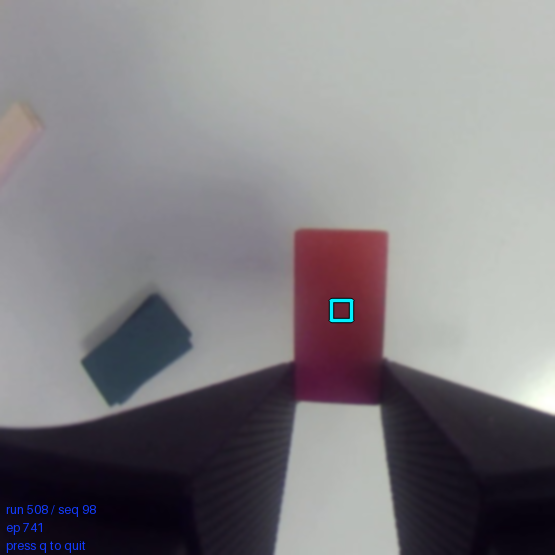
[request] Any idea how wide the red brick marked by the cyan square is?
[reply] 2.5 cm
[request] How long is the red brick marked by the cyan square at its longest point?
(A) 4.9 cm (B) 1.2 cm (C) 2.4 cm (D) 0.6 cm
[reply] (A) 4.9 cm
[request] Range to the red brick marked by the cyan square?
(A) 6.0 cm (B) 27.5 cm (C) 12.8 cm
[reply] (C) 12.8 cm
